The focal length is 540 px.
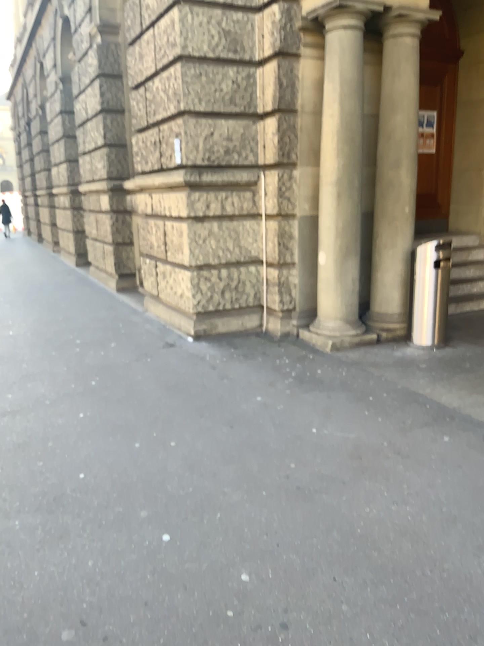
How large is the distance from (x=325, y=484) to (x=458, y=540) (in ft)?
2.39

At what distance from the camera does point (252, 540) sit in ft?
8.09

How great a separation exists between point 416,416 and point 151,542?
2.11m

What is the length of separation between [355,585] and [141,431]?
6.11ft

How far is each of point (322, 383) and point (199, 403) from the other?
106 centimetres

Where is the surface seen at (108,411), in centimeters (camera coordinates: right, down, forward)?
(-97, 70, 396)

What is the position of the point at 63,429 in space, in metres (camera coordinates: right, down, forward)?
(-1.21, 0.77, 3.67)

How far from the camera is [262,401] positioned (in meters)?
4.12

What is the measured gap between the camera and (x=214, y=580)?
2.21 m

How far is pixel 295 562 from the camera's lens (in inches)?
91.1

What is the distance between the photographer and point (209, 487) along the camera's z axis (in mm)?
2922

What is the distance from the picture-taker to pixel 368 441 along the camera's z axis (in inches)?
135

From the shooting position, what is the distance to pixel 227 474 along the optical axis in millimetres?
3053

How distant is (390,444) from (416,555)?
1.07m

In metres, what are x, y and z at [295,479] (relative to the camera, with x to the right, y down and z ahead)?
(0.30, 0.90, 2.99)

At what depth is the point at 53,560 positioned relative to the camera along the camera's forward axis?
92.4 inches

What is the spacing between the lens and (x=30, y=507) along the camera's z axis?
9.06 ft
